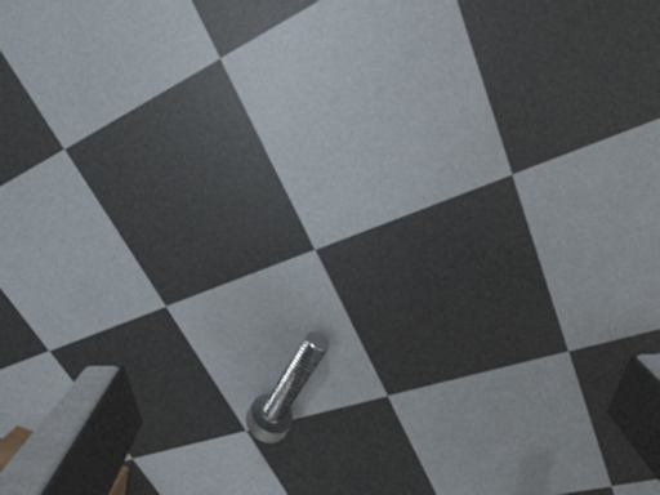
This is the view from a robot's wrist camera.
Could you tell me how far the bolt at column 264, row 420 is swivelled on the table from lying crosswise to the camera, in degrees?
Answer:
62
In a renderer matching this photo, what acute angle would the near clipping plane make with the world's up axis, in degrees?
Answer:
66
